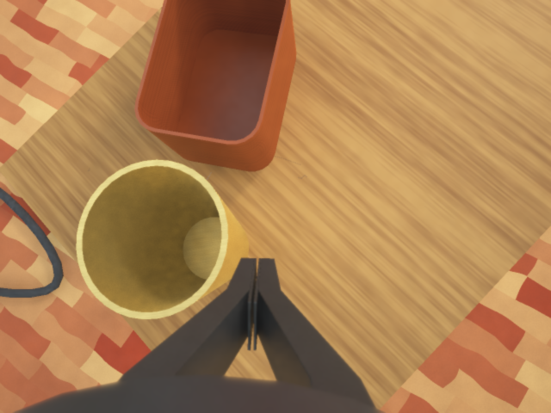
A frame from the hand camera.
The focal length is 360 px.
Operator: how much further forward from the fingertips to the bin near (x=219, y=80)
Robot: About 19.6 cm, forward only.
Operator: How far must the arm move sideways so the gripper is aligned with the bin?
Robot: Just about 3.9 cm to the left.
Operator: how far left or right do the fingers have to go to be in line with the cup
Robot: Best guess: 7.2 cm to the left.
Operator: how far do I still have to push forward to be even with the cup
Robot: It's 11.0 cm.
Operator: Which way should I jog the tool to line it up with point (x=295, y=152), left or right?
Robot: right
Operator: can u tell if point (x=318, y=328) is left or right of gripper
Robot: From what I can see, right.
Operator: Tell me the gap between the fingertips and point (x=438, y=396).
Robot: That's about 19.1 cm.
